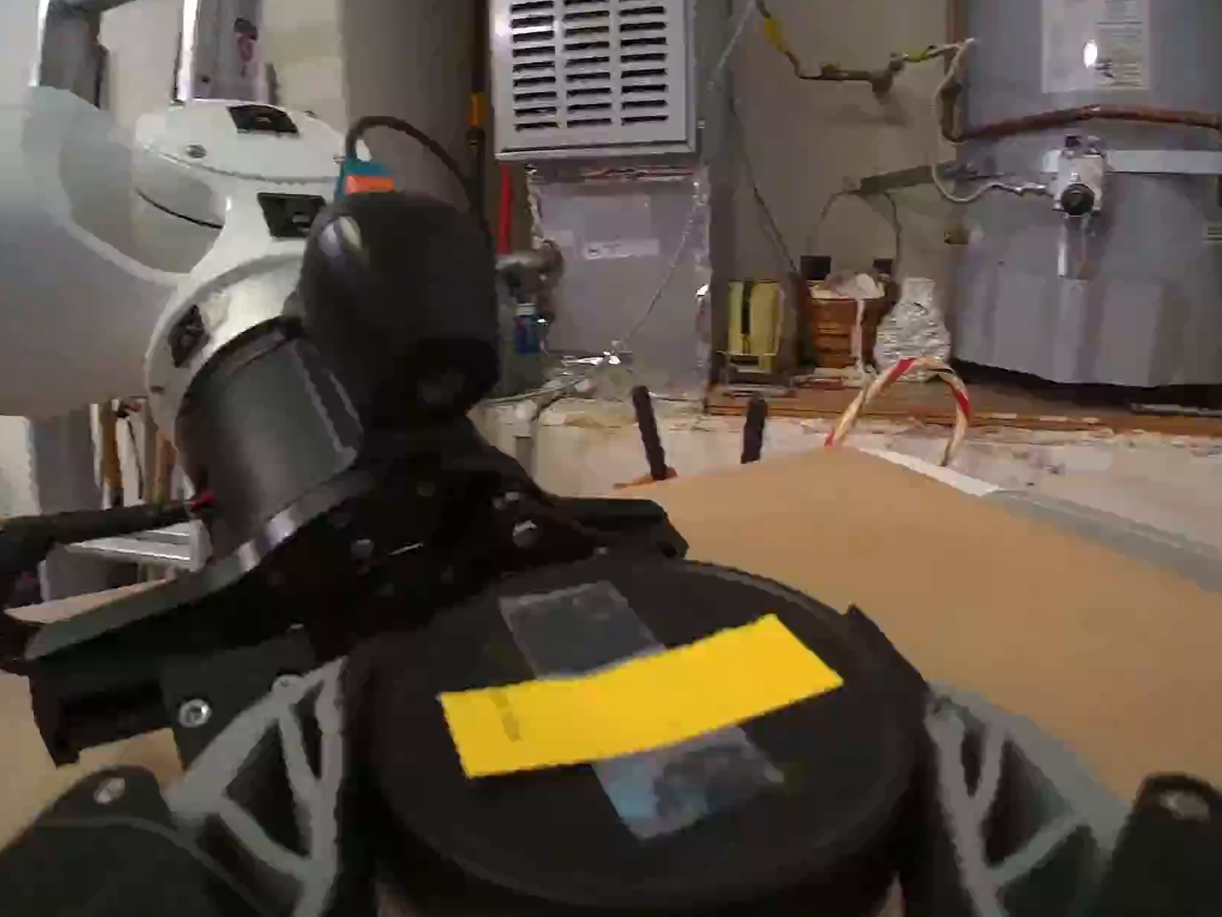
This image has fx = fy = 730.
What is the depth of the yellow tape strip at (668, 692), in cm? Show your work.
Real span ~ 4.9 cm
Opposite edges: (454, 745), (818, 656)
Span in the image = sqrt((818 - 454)**2 + (745 - 656)**2) = 375 px
Depth = focal length * real span / span in the image = 730 * 4.9 / 375 = 9.5 cm
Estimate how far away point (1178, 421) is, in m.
1.223
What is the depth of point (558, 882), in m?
0.067
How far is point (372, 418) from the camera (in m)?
0.136
